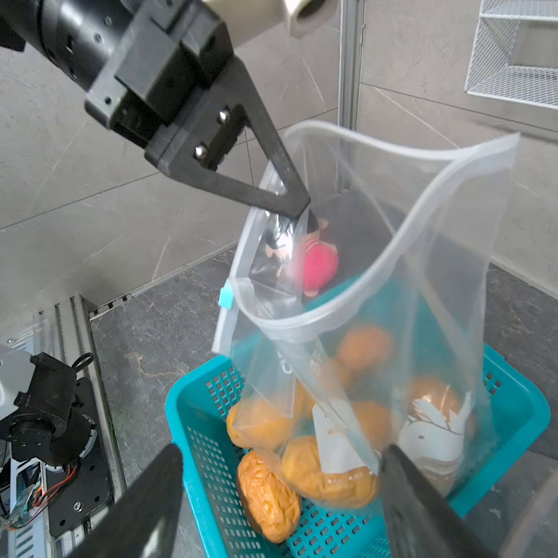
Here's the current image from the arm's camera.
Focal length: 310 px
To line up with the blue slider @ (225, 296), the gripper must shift left.
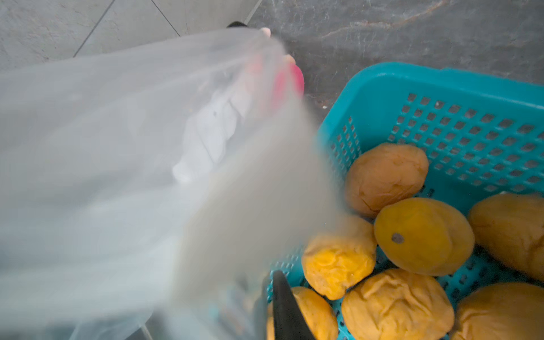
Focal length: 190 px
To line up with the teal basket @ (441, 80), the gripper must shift right.
